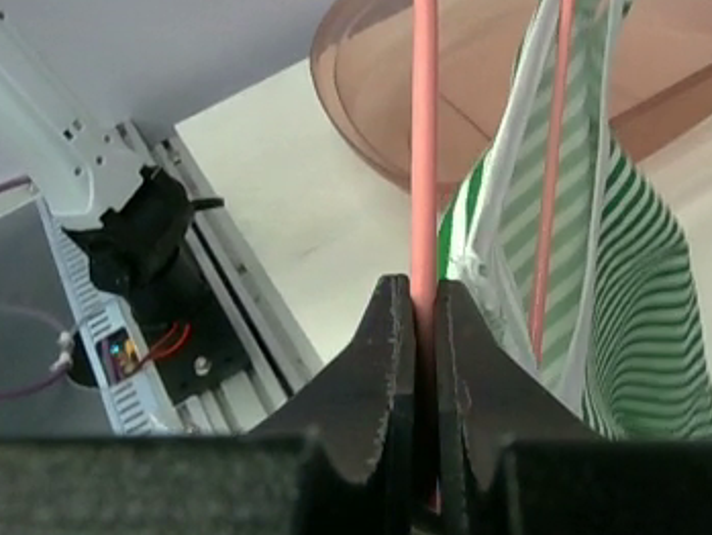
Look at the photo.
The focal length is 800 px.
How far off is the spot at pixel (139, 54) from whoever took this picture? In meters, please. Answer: ~0.898 m
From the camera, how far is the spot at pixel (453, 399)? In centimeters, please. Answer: ~9.0 cm
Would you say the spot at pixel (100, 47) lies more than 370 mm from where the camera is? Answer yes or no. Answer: Yes
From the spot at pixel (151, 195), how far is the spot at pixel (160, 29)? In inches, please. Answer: ~13.1 in
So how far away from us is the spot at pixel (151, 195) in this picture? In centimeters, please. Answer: ~63.5 cm
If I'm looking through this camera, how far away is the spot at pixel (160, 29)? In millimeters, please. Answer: ~890 mm
